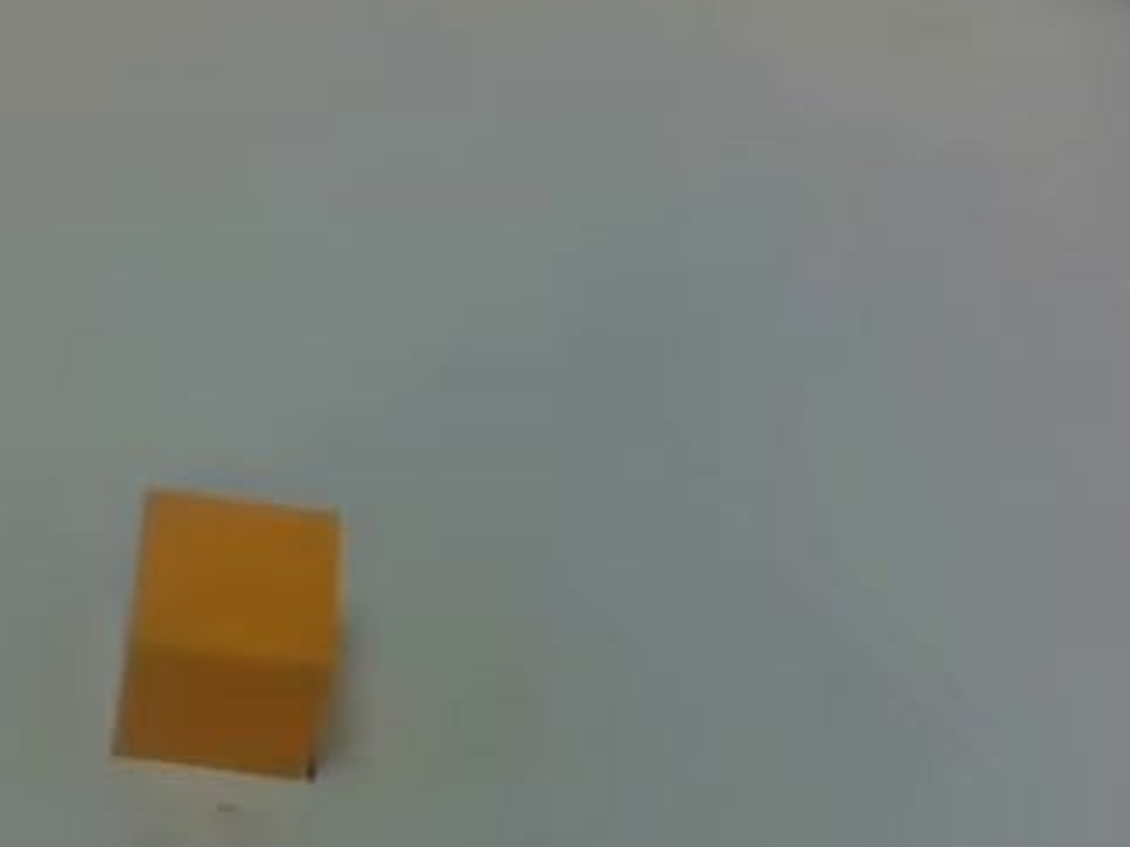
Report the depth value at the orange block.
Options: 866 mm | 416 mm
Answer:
416 mm
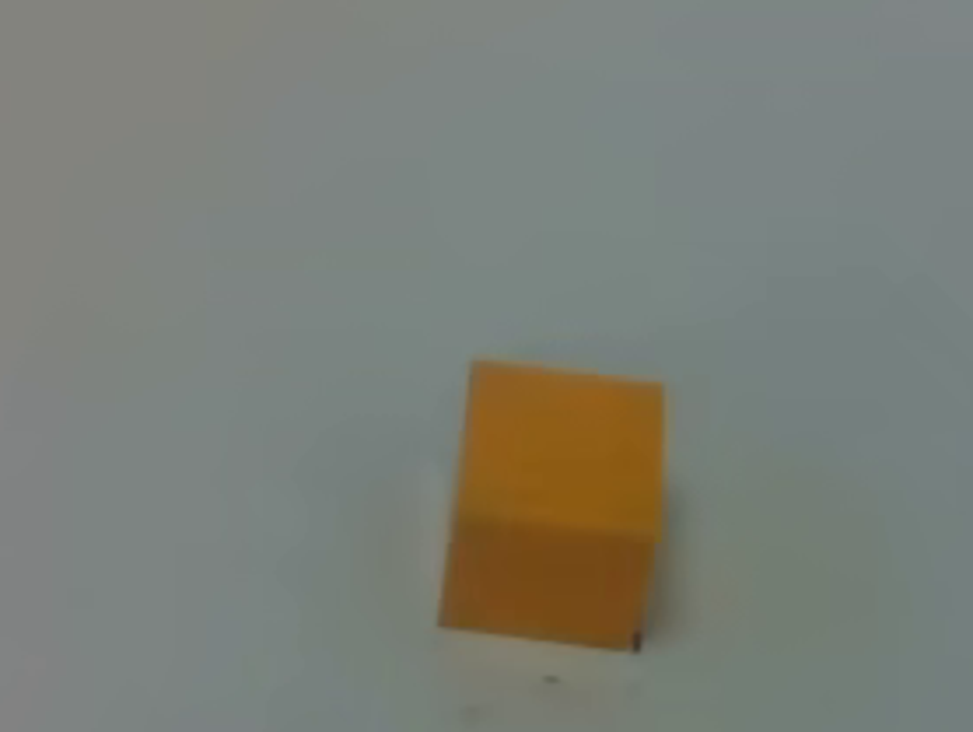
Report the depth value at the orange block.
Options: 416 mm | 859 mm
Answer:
416 mm
